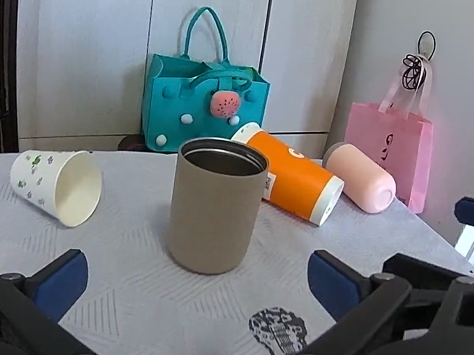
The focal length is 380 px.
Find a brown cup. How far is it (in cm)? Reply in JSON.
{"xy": [218, 187], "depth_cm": 28.2}
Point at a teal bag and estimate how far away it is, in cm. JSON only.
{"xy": [190, 100], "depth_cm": 86.0}
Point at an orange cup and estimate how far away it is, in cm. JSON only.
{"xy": [301, 187], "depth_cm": 40.9}
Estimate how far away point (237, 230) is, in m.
0.307
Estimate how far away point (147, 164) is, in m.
0.502
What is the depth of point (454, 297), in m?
0.074
